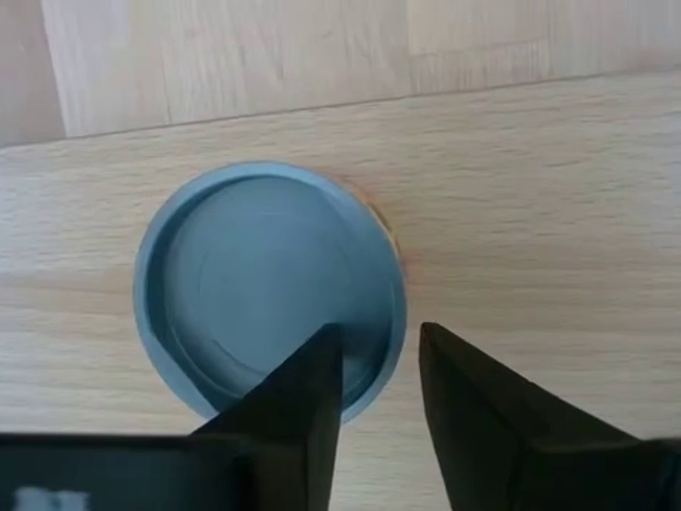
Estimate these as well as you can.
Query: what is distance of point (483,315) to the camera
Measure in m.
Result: About 0.130 m
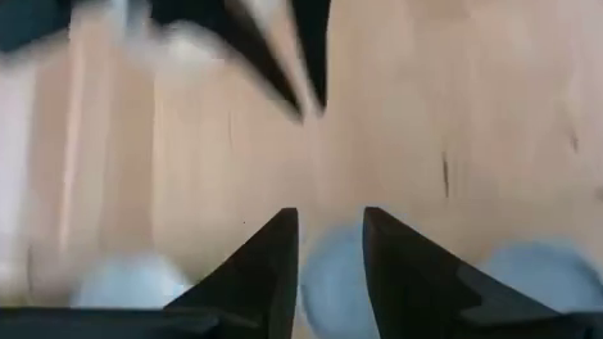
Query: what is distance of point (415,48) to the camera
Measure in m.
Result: About 0.328 m
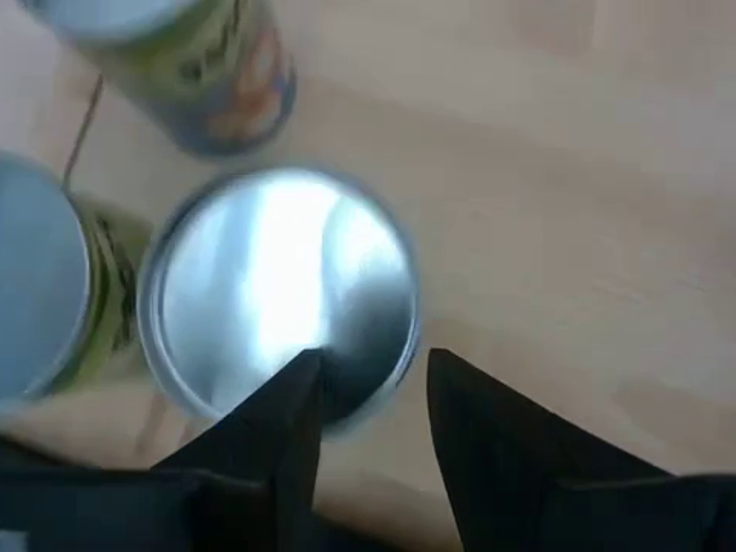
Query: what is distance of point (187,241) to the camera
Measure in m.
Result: About 0.117 m
